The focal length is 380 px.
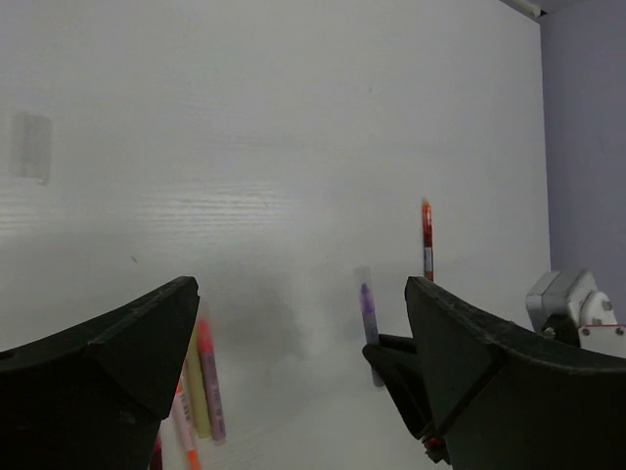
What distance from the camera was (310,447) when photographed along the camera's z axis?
0.37 metres

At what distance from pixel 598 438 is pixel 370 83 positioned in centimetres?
42.5

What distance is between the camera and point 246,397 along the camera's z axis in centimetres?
33.3

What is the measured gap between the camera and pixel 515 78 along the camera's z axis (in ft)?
2.07

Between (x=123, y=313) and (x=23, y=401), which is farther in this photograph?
(x=123, y=313)

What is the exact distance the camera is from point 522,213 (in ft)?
2.10

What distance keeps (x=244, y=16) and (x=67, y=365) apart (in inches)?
13.49

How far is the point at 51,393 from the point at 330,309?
0.33 metres

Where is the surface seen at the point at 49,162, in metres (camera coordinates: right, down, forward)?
(-0.174, -0.051, 0.248)

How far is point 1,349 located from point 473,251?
52.9 centimetres

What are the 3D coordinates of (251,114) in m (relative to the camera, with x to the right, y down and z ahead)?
(-0.056, -0.112, 0.337)

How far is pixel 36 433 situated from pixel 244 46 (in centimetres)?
33.7

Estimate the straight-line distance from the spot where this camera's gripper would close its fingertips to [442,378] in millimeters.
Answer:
63

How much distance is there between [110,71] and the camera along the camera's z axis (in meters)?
0.27

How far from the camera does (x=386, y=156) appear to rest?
442mm

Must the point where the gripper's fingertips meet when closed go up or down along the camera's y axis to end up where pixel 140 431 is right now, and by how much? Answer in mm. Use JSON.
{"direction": "down", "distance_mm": 34}

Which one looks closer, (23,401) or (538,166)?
(23,401)

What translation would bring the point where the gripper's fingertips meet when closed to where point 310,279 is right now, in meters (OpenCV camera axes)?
(0.001, 0.022, 0.226)

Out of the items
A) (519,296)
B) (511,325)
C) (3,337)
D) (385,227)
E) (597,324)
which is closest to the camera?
(511,325)

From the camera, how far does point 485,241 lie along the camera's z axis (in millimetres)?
568

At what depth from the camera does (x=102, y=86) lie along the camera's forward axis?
0.875 ft

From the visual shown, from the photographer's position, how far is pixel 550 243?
73.7 cm

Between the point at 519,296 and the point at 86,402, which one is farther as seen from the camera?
the point at 519,296

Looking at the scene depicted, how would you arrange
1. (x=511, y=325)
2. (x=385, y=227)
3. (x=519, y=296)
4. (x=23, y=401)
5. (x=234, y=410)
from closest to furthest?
(x=23, y=401) → (x=511, y=325) → (x=234, y=410) → (x=385, y=227) → (x=519, y=296)

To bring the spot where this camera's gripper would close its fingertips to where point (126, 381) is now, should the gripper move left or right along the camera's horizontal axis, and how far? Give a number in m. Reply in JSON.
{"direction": "left", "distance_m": 0.041}

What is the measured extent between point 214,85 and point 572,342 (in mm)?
306

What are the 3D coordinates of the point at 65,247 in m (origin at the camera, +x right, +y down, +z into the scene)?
(-0.167, 0.004, 0.253)
